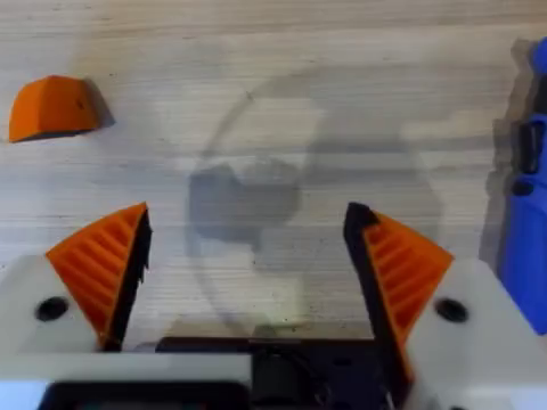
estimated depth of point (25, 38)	11.7 inches
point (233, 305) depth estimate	13.6 inches
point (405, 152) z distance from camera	12.6 inches
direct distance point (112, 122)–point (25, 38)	3.5 inches
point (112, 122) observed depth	12.3 inches
